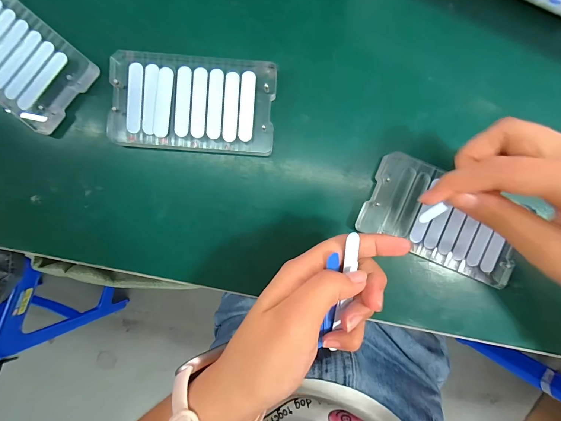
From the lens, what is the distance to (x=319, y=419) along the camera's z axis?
0.252 meters

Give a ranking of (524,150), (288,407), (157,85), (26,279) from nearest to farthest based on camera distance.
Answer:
(524,150)
(157,85)
(288,407)
(26,279)

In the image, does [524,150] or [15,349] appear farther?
[15,349]

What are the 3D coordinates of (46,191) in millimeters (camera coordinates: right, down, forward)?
(-186, -16, 223)

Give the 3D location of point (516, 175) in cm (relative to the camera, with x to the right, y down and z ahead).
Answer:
(11.5, -1.7, 13.1)

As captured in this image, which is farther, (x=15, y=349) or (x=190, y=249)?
(x=15, y=349)

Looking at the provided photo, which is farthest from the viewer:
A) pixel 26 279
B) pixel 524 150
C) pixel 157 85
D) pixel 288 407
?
pixel 26 279

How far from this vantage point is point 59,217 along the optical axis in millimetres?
222

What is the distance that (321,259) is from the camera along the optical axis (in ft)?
0.533

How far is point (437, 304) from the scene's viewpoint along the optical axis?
221 mm

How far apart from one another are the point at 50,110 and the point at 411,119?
0.909 ft

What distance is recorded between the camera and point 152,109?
20.7 cm

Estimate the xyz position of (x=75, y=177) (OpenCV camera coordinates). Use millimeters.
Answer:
(-162, -26, 221)

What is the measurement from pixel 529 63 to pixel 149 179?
32.0 cm

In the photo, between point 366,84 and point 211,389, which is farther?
point 366,84

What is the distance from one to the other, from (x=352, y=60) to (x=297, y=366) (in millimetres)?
216

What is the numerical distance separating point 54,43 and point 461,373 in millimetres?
1452

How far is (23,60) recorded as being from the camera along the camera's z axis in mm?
206

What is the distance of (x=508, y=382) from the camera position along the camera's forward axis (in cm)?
103.2

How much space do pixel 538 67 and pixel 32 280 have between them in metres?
0.850

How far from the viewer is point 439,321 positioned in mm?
223

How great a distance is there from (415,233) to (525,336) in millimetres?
133

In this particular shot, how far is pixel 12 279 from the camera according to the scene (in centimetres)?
51.0
